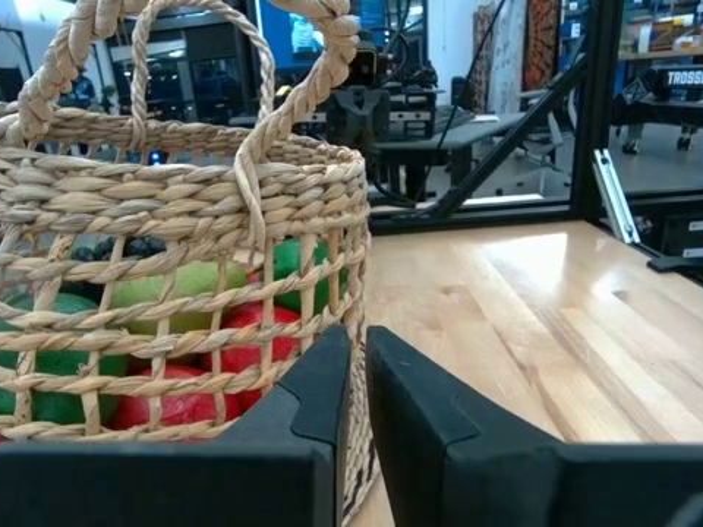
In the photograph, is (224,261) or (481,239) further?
(481,239)

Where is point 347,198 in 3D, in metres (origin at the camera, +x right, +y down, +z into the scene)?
(-0.003, -0.034, 0.251)

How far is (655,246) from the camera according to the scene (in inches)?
30.79

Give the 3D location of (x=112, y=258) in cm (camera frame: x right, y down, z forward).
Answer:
(-10.1, -0.2, 19.2)

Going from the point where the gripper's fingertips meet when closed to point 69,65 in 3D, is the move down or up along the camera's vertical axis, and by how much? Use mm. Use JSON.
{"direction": "up", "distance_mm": 80}

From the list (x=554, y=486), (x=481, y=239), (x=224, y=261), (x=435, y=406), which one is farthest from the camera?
(x=481, y=239)

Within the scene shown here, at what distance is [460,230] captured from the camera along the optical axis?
0.747 m

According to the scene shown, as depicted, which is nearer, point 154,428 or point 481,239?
point 154,428

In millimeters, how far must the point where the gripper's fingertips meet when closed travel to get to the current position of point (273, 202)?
120

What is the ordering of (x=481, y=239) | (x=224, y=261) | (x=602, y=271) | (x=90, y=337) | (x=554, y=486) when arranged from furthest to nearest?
(x=481, y=239) → (x=602, y=271) → (x=224, y=261) → (x=90, y=337) → (x=554, y=486)

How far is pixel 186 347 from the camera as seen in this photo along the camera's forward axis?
19.8 centimetres

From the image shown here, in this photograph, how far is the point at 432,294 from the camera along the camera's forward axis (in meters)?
0.521

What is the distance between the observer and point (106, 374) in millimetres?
193

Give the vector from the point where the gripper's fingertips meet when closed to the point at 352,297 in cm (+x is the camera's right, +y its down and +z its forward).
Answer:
(-0.1, -0.1, 15.6)

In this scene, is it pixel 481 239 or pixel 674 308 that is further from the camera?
pixel 481 239

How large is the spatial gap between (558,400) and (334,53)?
0.292 meters

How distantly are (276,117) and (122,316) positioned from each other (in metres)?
0.105

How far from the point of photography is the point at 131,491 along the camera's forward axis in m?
0.034

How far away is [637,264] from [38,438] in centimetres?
60.0

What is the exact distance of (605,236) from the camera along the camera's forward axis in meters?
0.656

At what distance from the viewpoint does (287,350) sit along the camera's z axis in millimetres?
232

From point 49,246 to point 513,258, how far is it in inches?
20.71

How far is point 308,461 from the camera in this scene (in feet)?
0.115

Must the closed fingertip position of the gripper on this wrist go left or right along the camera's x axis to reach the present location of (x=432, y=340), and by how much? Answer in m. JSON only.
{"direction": "right", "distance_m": 0.072}

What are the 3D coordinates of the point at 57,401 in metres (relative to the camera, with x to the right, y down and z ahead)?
(-0.122, 0.057, 0.184)

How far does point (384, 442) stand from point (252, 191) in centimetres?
14.1

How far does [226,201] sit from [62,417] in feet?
0.373
